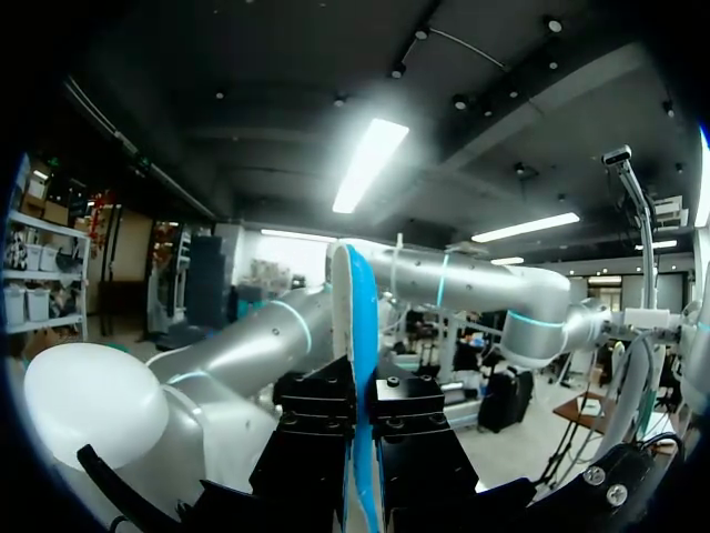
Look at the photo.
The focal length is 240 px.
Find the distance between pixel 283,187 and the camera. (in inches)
The depth is 164.1 in.

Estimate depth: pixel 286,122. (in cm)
Its depth is about 227.1 cm.

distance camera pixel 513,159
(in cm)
245.3 cm from the camera.

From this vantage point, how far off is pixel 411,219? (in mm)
It's about 5000 mm away.

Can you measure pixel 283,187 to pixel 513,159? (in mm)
Somewhere around 4010 mm.

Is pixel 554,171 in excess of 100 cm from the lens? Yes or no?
yes

